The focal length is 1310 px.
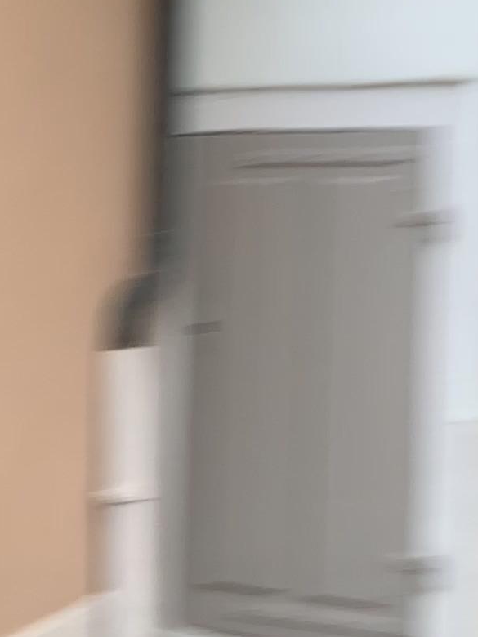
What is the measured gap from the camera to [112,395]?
2.90 metres

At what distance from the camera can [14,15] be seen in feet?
7.77

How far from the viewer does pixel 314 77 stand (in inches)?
129

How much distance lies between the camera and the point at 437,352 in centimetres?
317

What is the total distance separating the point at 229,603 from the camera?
3369mm

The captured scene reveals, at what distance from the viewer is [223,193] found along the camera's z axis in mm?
3364

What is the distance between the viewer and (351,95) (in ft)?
10.6

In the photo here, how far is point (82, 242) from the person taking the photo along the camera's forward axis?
8.90ft

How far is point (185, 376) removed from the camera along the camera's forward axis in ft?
10.9
